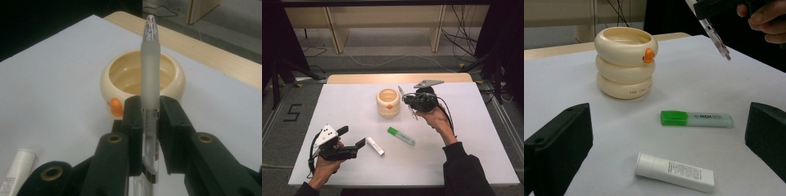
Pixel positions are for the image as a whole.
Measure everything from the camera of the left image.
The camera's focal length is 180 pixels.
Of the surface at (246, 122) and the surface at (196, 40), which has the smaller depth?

the surface at (246, 122)

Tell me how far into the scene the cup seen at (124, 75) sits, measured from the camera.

about 25.4cm

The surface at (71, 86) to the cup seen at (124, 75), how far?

about 13.7cm

